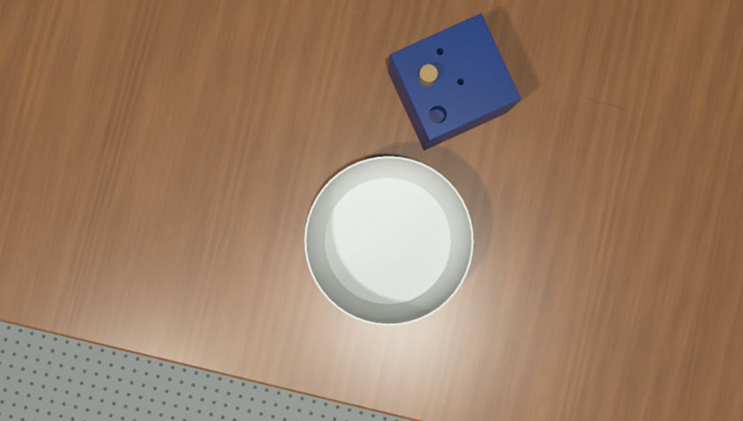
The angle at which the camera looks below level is 88 degrees.
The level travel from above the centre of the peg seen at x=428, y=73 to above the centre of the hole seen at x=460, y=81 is 0.02 m.
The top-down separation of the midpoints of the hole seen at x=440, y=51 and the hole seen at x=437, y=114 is 0.04 m.
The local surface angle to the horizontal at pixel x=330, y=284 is 73 degrees.
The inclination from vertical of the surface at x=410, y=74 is 90 degrees.
